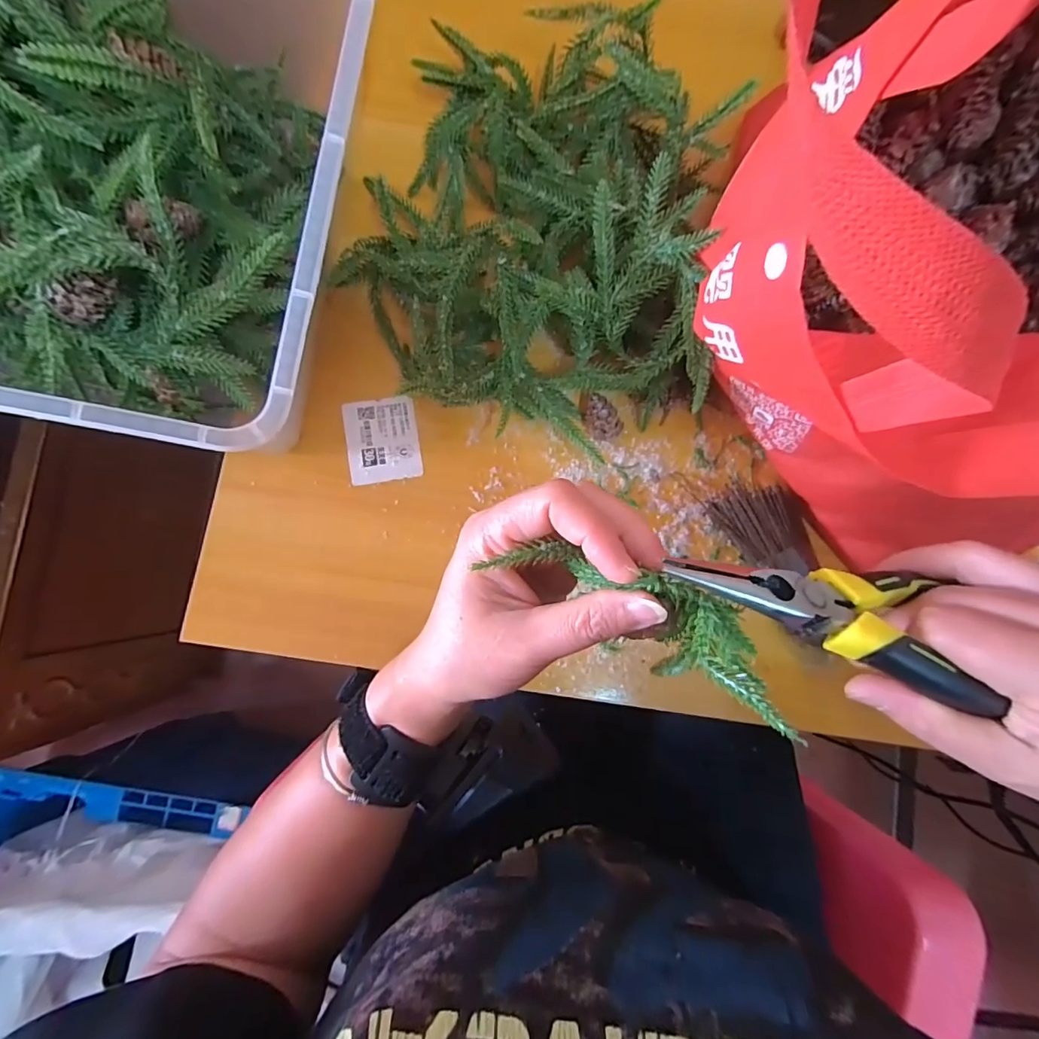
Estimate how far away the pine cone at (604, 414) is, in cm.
34.6
